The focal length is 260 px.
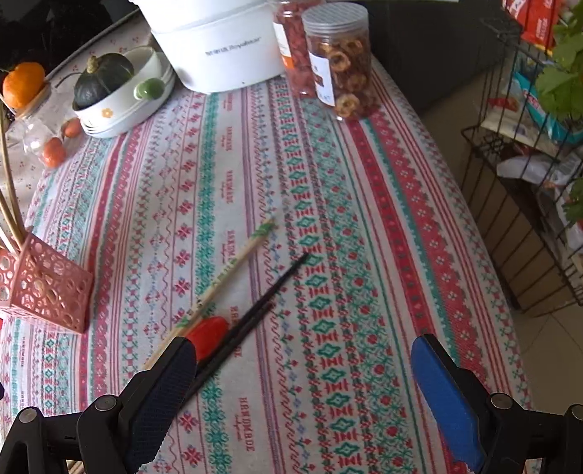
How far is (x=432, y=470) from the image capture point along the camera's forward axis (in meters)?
0.138

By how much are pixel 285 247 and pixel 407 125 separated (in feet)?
0.614

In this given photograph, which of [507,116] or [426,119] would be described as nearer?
[507,116]

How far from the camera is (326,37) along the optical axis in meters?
0.221

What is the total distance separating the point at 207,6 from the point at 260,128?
16.2 centimetres

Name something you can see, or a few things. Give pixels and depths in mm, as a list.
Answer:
- black chopsticks [259,316]: 225 mm
- patterned cloth [346,262]: 232 mm
- green squash [105,79]: 330 mm

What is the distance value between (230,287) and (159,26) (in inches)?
12.86

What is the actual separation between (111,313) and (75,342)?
0.064 meters

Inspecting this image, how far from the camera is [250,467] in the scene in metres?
0.167

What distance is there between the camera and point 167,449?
182 millimetres

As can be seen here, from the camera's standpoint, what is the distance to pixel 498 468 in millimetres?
39

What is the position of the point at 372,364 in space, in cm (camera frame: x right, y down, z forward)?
(5.5, 8.8, 18.9)

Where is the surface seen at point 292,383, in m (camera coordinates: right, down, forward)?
(0.000, 0.103, 0.195)

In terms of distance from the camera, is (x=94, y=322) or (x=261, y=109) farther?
(x=261, y=109)

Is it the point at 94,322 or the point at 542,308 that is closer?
the point at 94,322

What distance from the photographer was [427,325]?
0.191 m

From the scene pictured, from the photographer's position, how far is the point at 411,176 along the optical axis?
0.256 m

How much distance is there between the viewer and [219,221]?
0.913 ft
